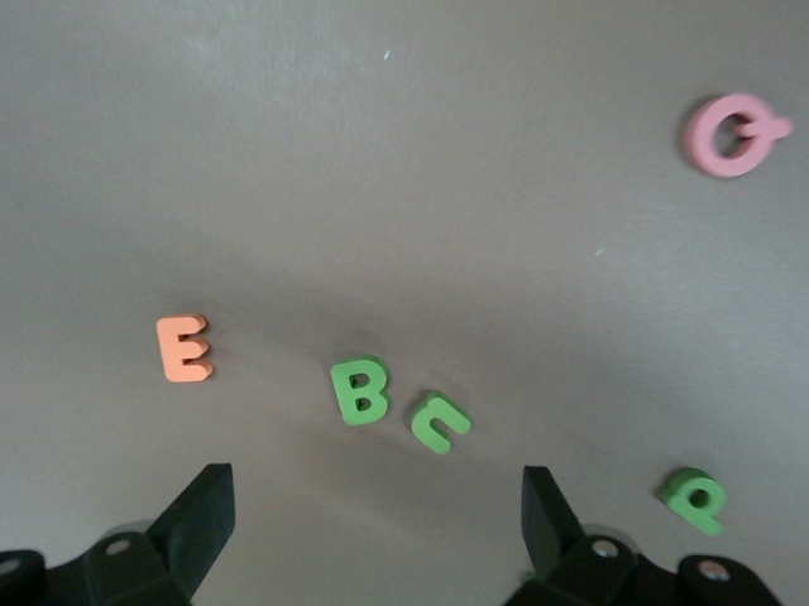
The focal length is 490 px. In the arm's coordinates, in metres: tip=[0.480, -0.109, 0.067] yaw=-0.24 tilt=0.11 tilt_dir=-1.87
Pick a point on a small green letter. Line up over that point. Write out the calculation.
Small green letter: pixel (424, 421)
Spot straight below the gripper: (387, 409)
Offset right in the picture: about 0.017 m
Offset up in the picture: about -0.006 m
Picture right, in the arm's axes = (cos(yaw), sin(yaw)) = (cos(-0.24), sin(-0.24)) = (0.971, -0.238)
Picture up, in the arm's axes = (-sin(yaw), cos(yaw)) = (0.238, 0.971)
Move = offset right * picture right + offset up * picture up = 0.017 * (0.971, -0.238) + (-0.006) * (0.238, 0.971) = (0.015, -0.010) m
New position = tip + move = (0.480, -0.109) + (0.015, -0.010) = (0.495, -0.119) m
Distance to move = sqrt(0.015^2 + (-0.010)^2) = 0.018 m
Lined up before the move (within 0.02 m)? 0.018 < 0.02, so yes
